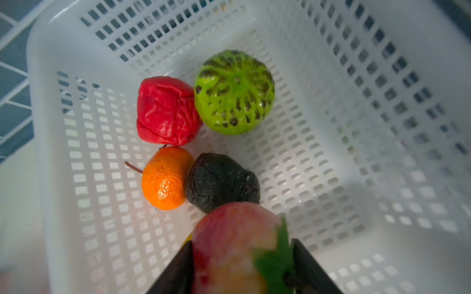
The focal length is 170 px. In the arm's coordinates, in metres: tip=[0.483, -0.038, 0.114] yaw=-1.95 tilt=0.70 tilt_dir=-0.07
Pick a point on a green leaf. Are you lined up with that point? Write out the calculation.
Green leaf: pixel (271, 262)
Spot straight below the gripper: (237, 245)
Error right in the picture ≈ 0.020 m
Error up in the picture ≈ 0.001 m
Picture right, in the arm's axes = (cos(yaw), sin(yaw)) = (cos(-1.95), sin(-1.95)) = (-0.370, -0.929)
Picture up, in the arm's axes = (-sin(yaw), cos(yaw)) = (0.929, -0.370)
Move = error right × picture right + error up × picture up = 0.020 × (-0.370, -0.929) + 0.001 × (0.929, -0.370) = (-0.006, -0.019) m
Target = tip + move = (0.483, -0.038) + (-0.006, -0.019) = (0.477, -0.057) m
Length of the move = √((-0.006)² + (-0.019)²) = 0.01992 m
Lined up (within 0.02 m)? 0.01992 < 0.02, so yes
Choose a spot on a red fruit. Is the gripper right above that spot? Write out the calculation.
Red fruit: pixel (166, 112)
Spot straight below the gripper: (237, 245)
Error right in the picture ≈ -0.077 m
Error up in the picture ≈ 0.095 m
Picture right, in the arm's axes = (cos(yaw), sin(yaw)) = (cos(-1.95), sin(-1.95)) = (-0.370, -0.929)
Picture up, in the arm's axes = (-sin(yaw), cos(yaw)) = (0.929, -0.370)
Move = error right × picture right + error up × picture up = -0.077 × (-0.370, -0.929) + 0.095 × (0.929, -0.370) = (0.117, 0.036) m
Target = tip + move = (0.483, -0.038) + (0.117, 0.036) = (0.600, -0.002) m
Length of the move = √(0.117² + 0.036²) = 0.122 m
Lined up (within 0.02 m)? 0.122 ≥ 0.02, so no
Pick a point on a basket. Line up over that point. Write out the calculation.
Basket: pixel (43, 127)
Spot straight below the gripper: (237, 245)
Error right in the picture ≈ -0.159 m
Error up in the picture ≈ 0.073 m
Picture right, in the arm's axes = (cos(yaw), sin(yaw)) = (cos(-1.95), sin(-1.95)) = (-0.370, -0.929)
Picture up, in the arm's axes = (-sin(yaw), cos(yaw)) = (0.929, -0.370)
Move = error right × picture right + error up × picture up = -0.159 × (-0.370, -0.929) + 0.073 × (0.929, -0.370) = (0.127, 0.121) m
Target = tip + move = (0.483, -0.038) + (0.127, 0.121) = (0.610, 0.083) m
Length of the move = √(0.127² + 0.121²) = 0.175 m
Lined up already (within 0.02 m)? 0.175 ≥ 0.02, so no
